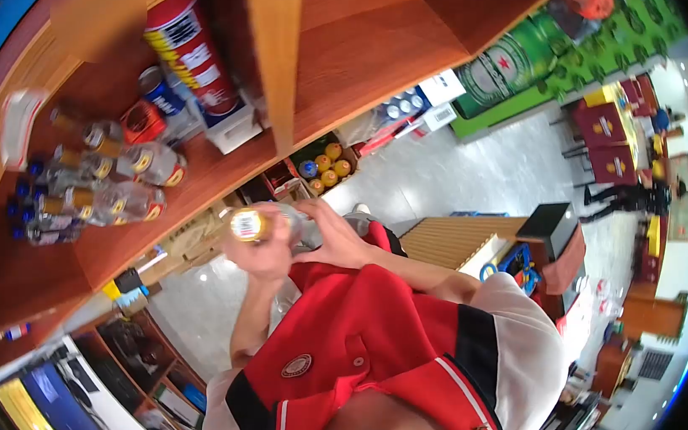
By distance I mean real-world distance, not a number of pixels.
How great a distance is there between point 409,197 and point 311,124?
1268mm

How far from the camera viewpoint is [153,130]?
0.39 meters

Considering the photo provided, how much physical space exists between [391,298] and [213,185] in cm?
40.1

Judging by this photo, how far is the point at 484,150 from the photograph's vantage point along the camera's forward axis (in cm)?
182.5

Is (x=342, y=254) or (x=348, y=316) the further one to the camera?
(x=342, y=254)

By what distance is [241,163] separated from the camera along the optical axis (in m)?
0.48

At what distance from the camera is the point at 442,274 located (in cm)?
45.3

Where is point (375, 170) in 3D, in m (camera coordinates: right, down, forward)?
(0.211, -0.296, 1.707)

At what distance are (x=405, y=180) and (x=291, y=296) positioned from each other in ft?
4.49

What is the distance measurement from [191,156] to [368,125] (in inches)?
27.56

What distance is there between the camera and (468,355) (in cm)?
20.1

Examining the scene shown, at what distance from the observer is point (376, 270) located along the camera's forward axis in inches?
16.34

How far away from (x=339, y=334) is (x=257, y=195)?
102.7cm

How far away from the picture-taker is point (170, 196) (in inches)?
17.94

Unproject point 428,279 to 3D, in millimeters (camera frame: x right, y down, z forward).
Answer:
(153, 118, 443)

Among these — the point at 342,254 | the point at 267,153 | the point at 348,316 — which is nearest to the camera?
the point at 348,316

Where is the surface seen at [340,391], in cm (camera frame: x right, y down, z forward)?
(-0.1, 15.7, 19.1)

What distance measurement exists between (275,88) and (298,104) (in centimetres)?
31.0

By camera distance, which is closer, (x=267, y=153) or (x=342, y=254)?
(x=342, y=254)

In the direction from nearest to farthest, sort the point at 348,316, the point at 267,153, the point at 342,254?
the point at 348,316, the point at 342,254, the point at 267,153

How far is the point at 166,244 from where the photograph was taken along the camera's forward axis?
27.11 inches

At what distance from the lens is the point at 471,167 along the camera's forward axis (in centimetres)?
177.9
